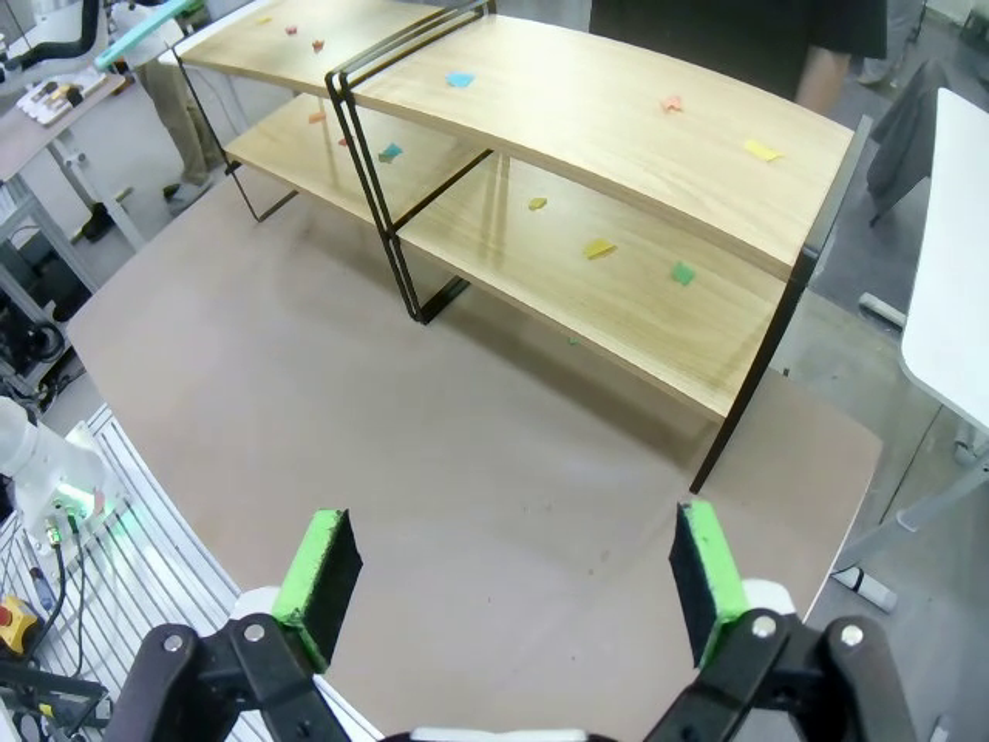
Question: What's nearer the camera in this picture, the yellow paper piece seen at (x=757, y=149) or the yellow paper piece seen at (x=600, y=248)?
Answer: yellow paper piece seen at (x=757, y=149)

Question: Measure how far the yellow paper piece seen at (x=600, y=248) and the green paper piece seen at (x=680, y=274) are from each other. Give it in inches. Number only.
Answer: 3.4

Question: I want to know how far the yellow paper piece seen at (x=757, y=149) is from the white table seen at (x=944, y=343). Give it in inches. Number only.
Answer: 21.6

